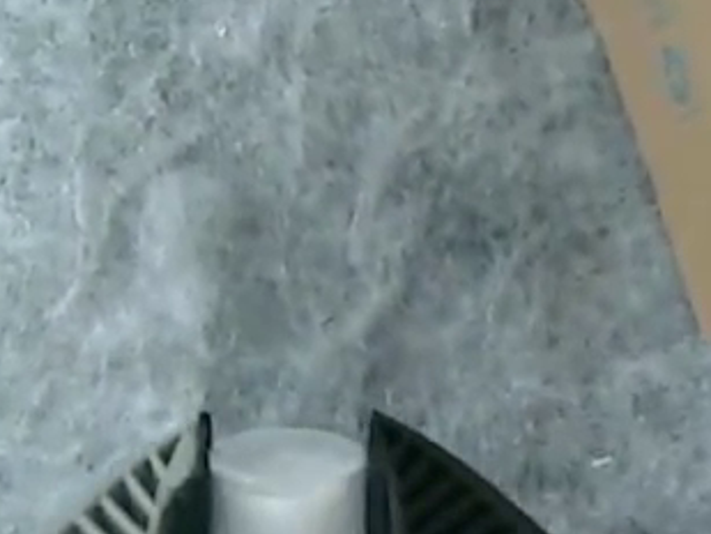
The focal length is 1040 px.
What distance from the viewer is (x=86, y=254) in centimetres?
15.9

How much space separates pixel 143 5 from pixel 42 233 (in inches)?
1.49

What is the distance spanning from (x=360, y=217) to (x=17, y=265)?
5.3 cm

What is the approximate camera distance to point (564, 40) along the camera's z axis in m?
0.16

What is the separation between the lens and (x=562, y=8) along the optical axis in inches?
6.39

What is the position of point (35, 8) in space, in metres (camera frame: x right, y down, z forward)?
(-0.049, -0.039, 0.161)

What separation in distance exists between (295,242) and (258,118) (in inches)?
0.78

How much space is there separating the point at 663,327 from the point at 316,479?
0.07 metres

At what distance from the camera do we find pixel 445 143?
0.528ft

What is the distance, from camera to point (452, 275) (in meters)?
0.16

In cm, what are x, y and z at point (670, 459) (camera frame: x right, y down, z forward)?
(4.9, 3.0, 16.0)

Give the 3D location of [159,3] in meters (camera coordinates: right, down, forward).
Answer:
(-0.030, -0.040, 0.161)

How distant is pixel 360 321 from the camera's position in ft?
0.53

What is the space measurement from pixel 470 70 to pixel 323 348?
0.158 feet

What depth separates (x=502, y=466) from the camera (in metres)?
0.16

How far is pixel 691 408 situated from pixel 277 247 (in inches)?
2.71

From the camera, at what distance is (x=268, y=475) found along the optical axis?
124mm

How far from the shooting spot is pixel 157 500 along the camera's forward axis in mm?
114
